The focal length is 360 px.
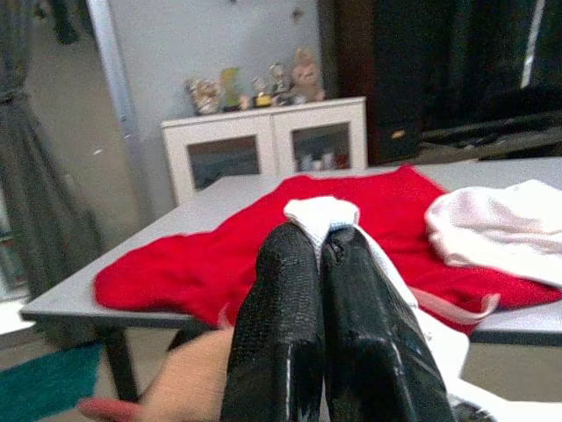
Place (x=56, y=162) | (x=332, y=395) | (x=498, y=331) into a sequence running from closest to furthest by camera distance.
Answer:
(x=332, y=395) → (x=498, y=331) → (x=56, y=162)

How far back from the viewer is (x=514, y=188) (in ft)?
1.528

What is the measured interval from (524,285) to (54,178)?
137.8cm

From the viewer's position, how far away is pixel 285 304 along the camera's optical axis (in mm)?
62

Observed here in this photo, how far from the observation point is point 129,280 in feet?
1.483

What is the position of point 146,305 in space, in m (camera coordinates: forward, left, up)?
(0.406, 0.160, -0.109)

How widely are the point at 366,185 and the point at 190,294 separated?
513 mm

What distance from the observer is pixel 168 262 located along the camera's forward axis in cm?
49.2

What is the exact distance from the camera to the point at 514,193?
438mm

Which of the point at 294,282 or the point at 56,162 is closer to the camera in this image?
the point at 294,282

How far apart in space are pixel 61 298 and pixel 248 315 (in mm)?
494

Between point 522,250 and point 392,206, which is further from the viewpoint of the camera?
point 392,206

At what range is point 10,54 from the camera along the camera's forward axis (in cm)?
112.5

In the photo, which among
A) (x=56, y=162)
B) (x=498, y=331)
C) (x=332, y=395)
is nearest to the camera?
(x=332, y=395)

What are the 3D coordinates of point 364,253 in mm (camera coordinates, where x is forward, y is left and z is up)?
(78, -18, -9)

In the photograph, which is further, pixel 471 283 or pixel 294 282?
pixel 471 283

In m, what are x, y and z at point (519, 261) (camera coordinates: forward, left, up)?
(0.380, -0.254, -0.054)

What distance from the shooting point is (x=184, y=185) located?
119.5 cm

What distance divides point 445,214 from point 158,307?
37.8 cm

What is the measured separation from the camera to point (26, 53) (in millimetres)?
1142

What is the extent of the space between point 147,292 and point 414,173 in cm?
64.3

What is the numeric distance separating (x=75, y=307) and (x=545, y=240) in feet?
1.788

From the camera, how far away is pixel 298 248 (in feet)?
0.252
